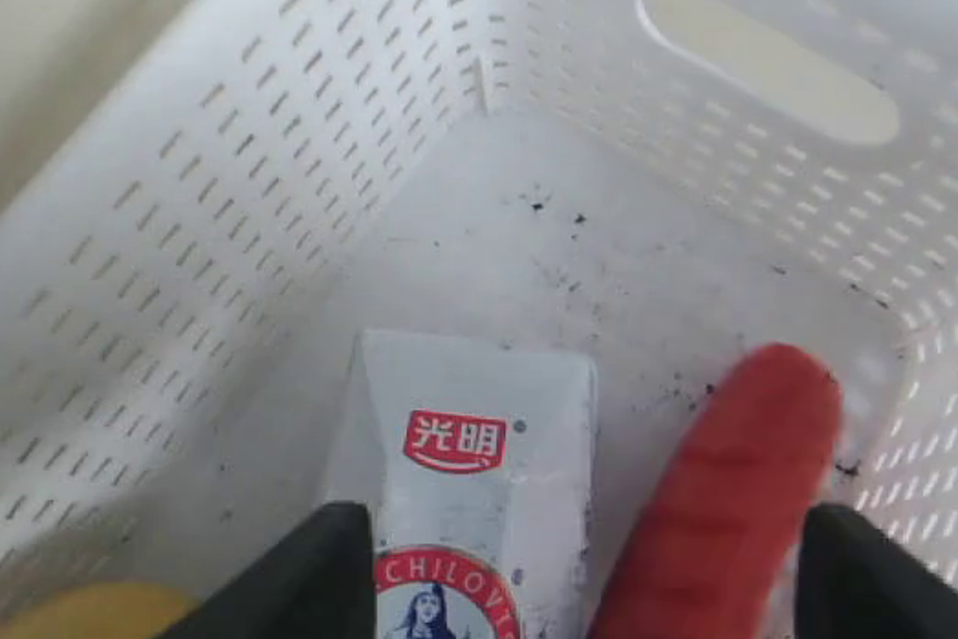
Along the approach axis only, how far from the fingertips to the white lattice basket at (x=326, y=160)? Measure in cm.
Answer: 8.2 centimetres
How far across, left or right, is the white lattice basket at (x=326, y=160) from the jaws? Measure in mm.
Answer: 52 millimetres left
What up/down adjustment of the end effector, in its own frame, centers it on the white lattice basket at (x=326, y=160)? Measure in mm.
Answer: 39 millimetres up
